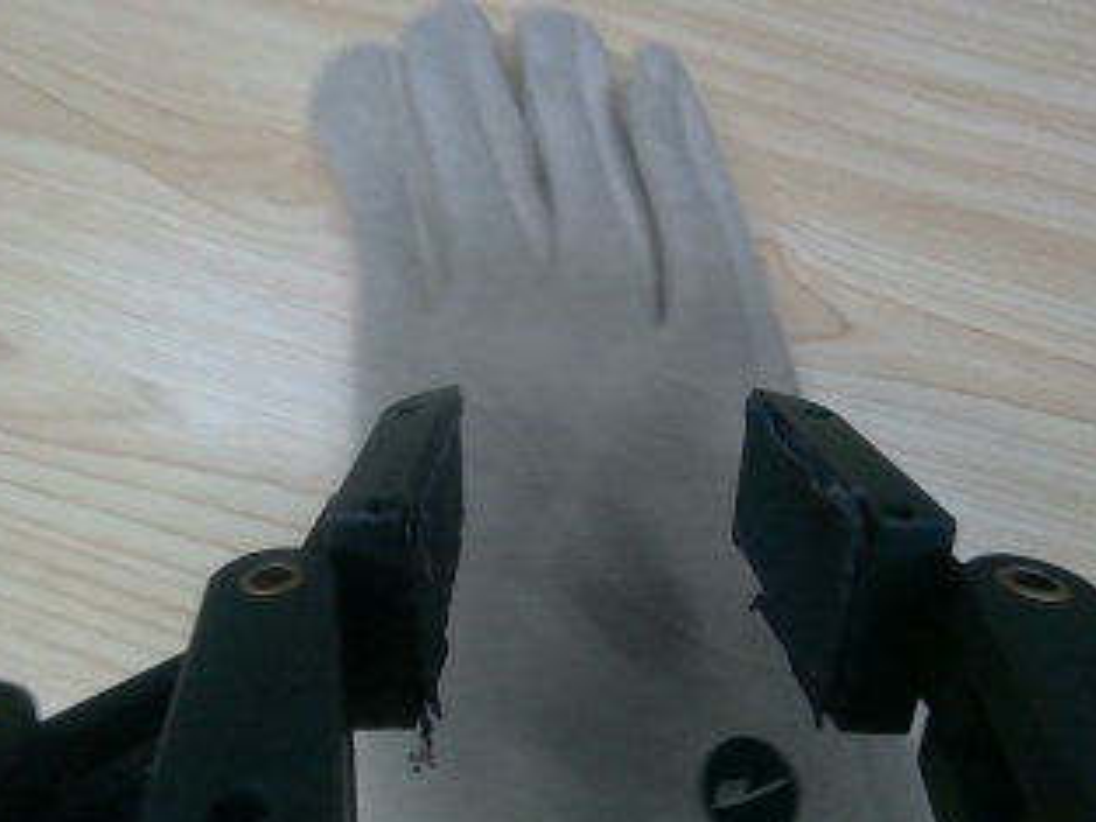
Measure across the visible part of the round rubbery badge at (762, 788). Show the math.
Physical size: about 1.4 cm
Opposite edges: (705, 788), (796, 788)
Apparent size = 796 - 705 = 91 px
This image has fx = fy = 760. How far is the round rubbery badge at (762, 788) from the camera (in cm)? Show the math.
Distance from the camera = focal length * physical size / apparent size = 760 * 1.4 / 91 = 11.7 cm
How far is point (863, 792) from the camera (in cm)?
9.8
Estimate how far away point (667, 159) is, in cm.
15.5
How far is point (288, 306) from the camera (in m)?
0.16
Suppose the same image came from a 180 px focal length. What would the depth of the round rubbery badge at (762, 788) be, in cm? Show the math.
Distance from the camera = focal length * physical size / apparent size = 180 * 1.4 / 91 = 2.8 cm
